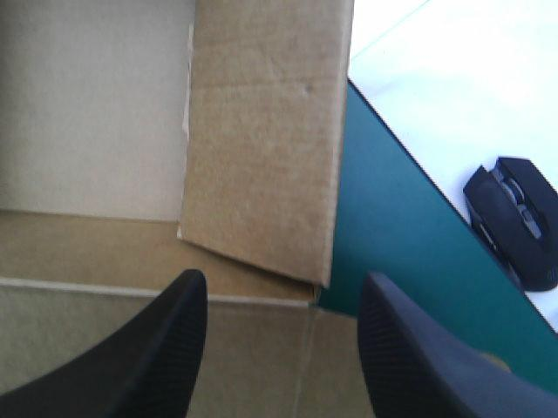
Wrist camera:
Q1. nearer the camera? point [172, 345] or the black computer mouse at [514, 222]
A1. point [172, 345]

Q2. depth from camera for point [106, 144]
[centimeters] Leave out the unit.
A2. 27.4

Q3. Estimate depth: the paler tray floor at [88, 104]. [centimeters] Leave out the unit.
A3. 27.3

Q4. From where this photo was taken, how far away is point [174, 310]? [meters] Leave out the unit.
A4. 0.094

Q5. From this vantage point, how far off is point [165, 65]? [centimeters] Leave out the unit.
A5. 27.1

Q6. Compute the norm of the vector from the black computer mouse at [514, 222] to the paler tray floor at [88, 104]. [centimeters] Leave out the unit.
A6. 30.1

